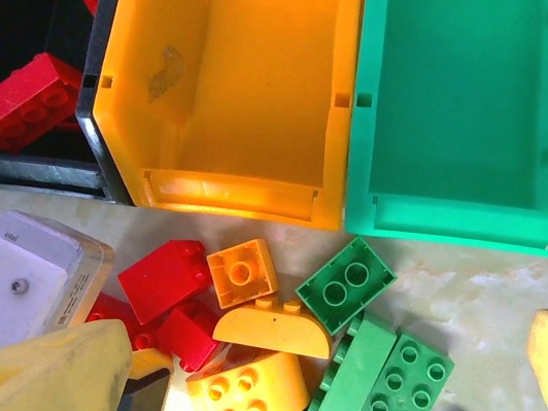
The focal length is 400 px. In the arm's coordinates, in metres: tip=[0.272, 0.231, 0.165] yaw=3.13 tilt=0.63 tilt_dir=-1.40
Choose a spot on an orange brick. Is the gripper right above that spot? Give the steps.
Orange brick: at (242, 272)
Spot straight below the gripper: (359, 286)
Gap right in the picture ≈ -0.067 m
Gap up in the picture ≈ 0.009 m
Picture right, in the arm's axes = (cos(yaw), sin(yaw)) = (cos(3.13), sin(3.13)) = (-1.000, 0.012)
Picture up, in the arm's axes = (-sin(yaw), cos(yaw)) = (-0.012, -1.000)
Move = gap right * picture right + gap up * picture up = -0.067 * (-1.000, 0.012) + 0.009 * (-0.012, -1.000) = (0.067, -0.010) m
Goal = tip + move = (0.272, 0.231) + (0.067, -0.010) = (0.339, 0.221) m
Length of the move = sqrt(0.067^2 + (-0.010)^2) = 0.068 m
Lined up (within 0.02 m)? 0.068 >= 0.02, so no
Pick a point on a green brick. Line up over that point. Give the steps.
Green brick: at (356, 275)
Spot straight below the gripper: (359, 286)
Gap right in the picture ≈ -0.001 m
Gap up in the picture ≈ 0.006 m
Picture right, in the arm's axes = (cos(yaw), sin(yaw)) = (cos(3.13), sin(3.13)) = (-1.000, 0.012)
Picture up, in the arm's axes = (-sin(yaw), cos(yaw)) = (-0.012, -1.000)
Move = gap right * picture right + gap up * picture up = -0.001 * (-1.000, 0.012) + 0.006 * (-0.012, -1.000) = (0.001, -0.006) m
Goal = tip + move = (0.272, 0.231) + (0.001, -0.006) = (0.273, 0.225) m
Length of the move = sqrt(0.001^2 + (-0.006)^2) = 0.006 m
Lined up to begin with (within 0.02 m)? 0.006 < 0.02, so yes
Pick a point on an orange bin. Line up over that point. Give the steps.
Orange bin: at (221, 110)
Spot straight below the gripper: (359, 286)
Gap right in the picture ≈ -0.085 m
Gap up in the picture ≈ 0.112 m
Picture right, in the arm's axes = (cos(yaw), sin(yaw)) = (cos(3.13), sin(3.13)) = (-1.000, 0.012)
Picture up, in the arm's axes = (-sin(yaw), cos(yaw)) = (-0.012, -1.000)
Move = gap right * picture right + gap up * picture up = -0.085 * (-1.000, 0.012) + 0.112 * (-0.012, -1.000) = (0.084, -0.113) m
Goal = tip + move = (0.272, 0.231) + (0.084, -0.113) = (0.356, 0.118) m
Length of the move = sqrt(0.084^2 + (-0.113)^2) = 0.141 m
Lined up to begin with (within 0.02 m)? 0.141 >= 0.02, so no
